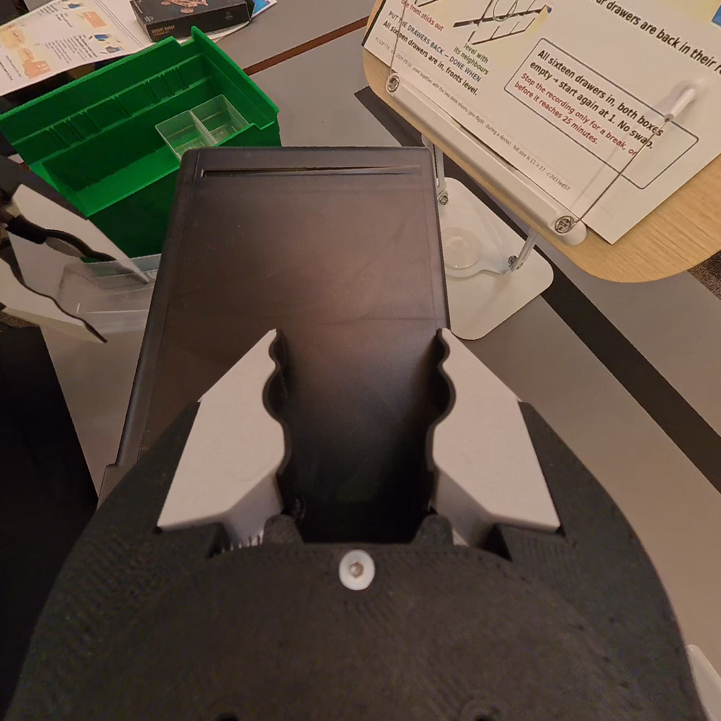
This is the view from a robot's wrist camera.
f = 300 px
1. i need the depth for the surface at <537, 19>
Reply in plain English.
Approximately 0.214 m.
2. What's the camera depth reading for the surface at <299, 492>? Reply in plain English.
Around 0.132 m.
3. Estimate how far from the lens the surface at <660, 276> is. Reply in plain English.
Depth: 0.208 m.
